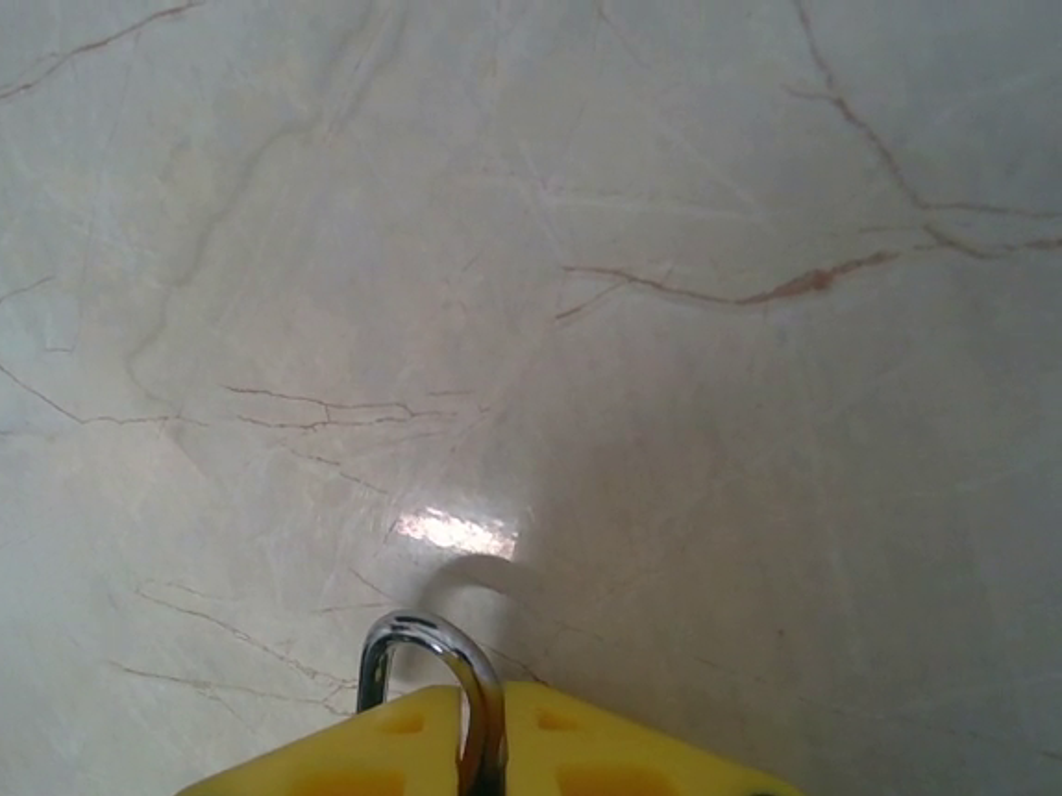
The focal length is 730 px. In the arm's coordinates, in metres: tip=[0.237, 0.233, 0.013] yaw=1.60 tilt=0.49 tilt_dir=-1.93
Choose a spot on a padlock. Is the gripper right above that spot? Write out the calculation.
Padlock: pixel (435, 652)
Going straight down, the gripper lands at: (498, 697)
Gap right in the picture ≈ -0.007 m
Gap up in the picture ≈ 0.009 m
Picture right, in the arm's axes = (cos(yaw), sin(yaw)) = (cos(1.60), sin(1.60)) = (-0.029, 1.000)
Picture up, in the arm's axes = (-sin(yaw), cos(yaw)) = (-1.000, -0.029)
Move = gap right * picture right + gap up * picture up = -0.007 * (-0.029, 1.000) + 0.009 * (-1.000, -0.029) = (-0.009, -0.007) m
Target = tip + move = (0.237, 0.233) + (-0.009, -0.007) = (0.228, 0.226) m
Distance to move = sqrt((-0.009)^2 + (-0.007)^2) = 0.011 m
Lined up (within 0.02 m)? 0.011 < 0.02, so yes
